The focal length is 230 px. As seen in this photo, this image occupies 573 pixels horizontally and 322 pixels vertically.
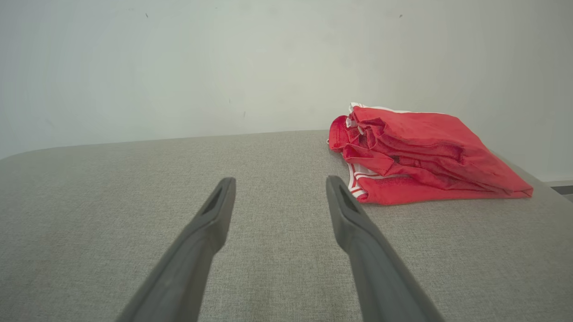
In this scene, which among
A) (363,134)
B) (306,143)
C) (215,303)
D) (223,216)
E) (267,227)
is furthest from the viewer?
(306,143)

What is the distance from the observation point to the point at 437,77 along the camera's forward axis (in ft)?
1.837

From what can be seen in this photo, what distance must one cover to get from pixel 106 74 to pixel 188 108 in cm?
21.4

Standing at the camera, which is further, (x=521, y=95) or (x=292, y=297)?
(x=521, y=95)

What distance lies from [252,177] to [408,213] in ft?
0.634

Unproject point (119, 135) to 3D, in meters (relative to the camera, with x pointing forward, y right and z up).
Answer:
(0.657, -0.479, 0.075)

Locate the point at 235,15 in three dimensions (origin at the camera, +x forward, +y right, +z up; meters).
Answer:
(0.525, -0.112, 0.325)

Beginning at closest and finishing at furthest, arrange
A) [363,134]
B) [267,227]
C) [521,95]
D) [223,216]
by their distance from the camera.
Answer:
[223,216] < [267,227] < [363,134] < [521,95]

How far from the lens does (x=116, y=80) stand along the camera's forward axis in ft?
1.947

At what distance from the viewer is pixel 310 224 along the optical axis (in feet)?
0.758

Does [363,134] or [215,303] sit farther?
[363,134]

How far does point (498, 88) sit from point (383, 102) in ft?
0.941

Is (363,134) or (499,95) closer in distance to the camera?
(363,134)

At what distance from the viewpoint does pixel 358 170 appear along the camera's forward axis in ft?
0.952

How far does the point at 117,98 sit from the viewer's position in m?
0.614

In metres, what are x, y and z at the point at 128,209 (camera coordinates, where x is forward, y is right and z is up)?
(0.266, -0.188, -0.058)

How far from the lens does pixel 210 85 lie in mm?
593

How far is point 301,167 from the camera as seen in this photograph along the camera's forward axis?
0.323m

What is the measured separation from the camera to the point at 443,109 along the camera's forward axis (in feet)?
1.942

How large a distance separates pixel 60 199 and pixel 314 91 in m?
0.531

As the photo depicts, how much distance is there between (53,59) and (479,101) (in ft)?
3.591

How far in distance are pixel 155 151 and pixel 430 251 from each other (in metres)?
0.436

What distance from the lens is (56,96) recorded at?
2.010 feet
